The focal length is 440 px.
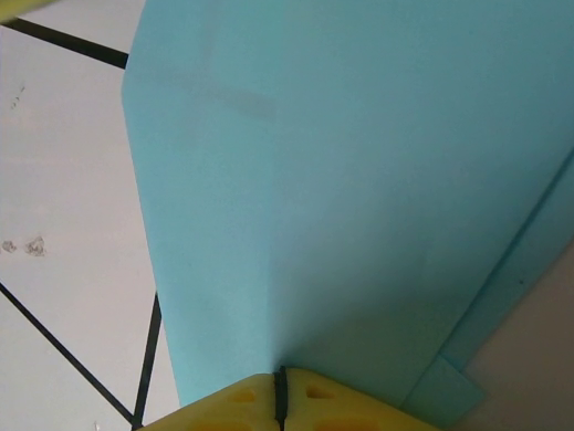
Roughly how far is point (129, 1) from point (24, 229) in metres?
0.092

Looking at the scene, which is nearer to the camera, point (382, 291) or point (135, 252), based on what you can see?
point (382, 291)

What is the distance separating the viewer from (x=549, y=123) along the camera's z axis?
6.2 centimetres

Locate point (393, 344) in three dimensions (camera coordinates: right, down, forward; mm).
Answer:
(19, 23, 78)

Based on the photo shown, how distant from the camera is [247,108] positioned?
91 mm

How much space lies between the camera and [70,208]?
0.134m

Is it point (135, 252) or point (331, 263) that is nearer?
point (331, 263)

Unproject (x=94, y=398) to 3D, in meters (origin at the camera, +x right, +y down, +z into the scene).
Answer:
(-0.064, 0.061, 0.139)

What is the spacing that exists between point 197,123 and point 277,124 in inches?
0.86

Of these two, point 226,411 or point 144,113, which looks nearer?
point 226,411

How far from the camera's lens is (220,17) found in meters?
0.092

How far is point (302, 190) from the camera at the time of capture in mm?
85

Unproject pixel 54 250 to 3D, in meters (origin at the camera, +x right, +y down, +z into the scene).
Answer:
(-0.077, 0.012, 0.142)

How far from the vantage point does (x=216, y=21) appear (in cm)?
9.3

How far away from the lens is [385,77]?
0.074 m

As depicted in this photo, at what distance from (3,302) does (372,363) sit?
6.24 inches

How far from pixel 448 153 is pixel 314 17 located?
0.034m

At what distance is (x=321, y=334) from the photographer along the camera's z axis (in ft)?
0.284

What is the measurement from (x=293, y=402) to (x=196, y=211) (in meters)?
0.049

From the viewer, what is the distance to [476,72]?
66 millimetres

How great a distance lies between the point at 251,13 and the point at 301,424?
76mm
